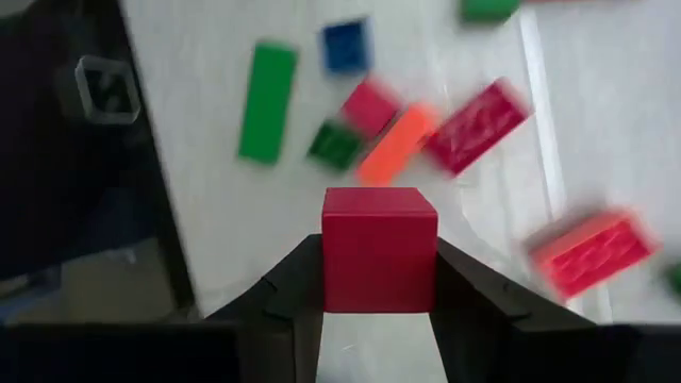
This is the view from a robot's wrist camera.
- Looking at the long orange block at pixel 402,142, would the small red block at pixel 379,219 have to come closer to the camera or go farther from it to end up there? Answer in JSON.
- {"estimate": "farther"}
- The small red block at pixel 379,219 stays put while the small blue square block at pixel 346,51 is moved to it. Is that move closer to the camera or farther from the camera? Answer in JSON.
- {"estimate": "closer"}
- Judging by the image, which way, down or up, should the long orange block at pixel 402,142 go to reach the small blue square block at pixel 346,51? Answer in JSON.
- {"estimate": "up"}
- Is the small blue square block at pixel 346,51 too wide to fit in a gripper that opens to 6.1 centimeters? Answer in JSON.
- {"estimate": false}
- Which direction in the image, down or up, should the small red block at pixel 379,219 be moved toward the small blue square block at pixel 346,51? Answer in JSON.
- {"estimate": "up"}
